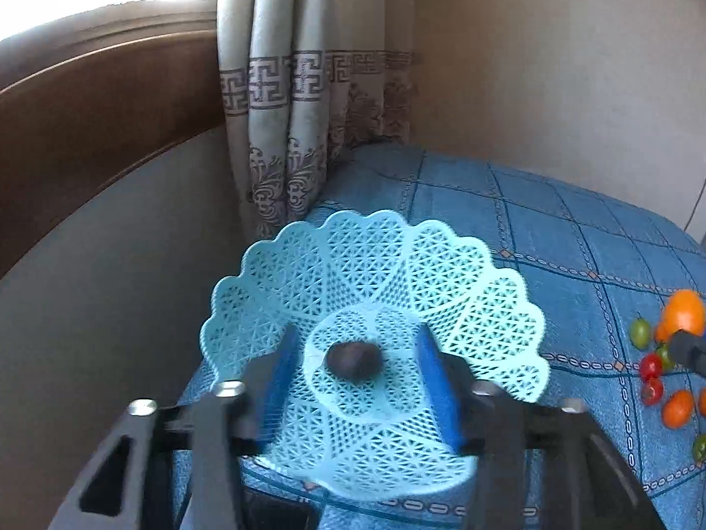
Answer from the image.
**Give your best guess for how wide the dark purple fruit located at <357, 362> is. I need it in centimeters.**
About 3.5 centimeters

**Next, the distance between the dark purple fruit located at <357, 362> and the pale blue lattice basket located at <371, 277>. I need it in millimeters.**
About 97 millimeters

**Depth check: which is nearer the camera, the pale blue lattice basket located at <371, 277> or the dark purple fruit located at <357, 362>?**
The dark purple fruit

